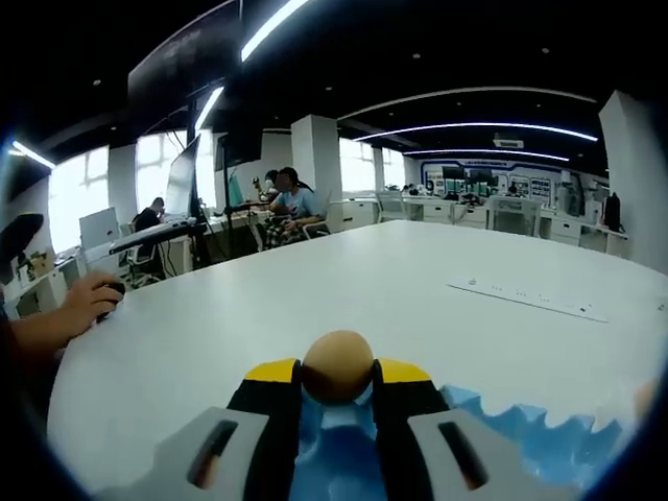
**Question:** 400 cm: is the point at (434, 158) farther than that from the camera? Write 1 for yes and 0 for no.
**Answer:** 1

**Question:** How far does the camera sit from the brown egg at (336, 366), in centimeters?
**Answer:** Around 9.5 cm.

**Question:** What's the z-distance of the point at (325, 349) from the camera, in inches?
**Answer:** Around 4.0 in.

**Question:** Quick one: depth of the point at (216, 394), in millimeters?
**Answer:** Around 136 mm.

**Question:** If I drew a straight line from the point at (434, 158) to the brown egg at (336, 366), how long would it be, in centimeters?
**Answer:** Around 646.6 cm.

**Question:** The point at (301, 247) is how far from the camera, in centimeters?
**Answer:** Around 58.1 cm.

